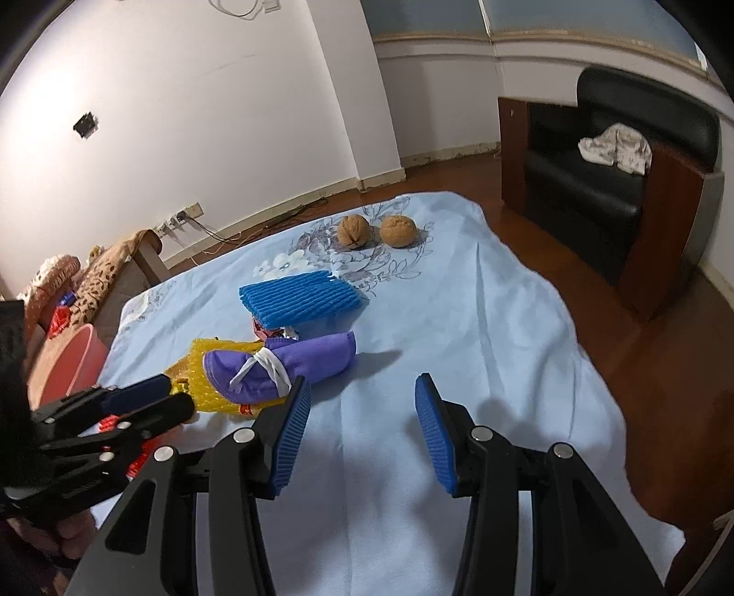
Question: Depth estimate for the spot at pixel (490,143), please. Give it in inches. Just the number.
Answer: 69.3

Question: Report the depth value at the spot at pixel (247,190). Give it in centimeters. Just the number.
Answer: 151.4

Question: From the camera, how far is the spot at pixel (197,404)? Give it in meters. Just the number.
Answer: 0.171

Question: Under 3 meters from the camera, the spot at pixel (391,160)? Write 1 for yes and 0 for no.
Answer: 1

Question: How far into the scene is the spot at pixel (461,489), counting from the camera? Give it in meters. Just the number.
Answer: 0.064

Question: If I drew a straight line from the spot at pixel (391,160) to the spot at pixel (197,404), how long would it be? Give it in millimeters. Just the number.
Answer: 1701

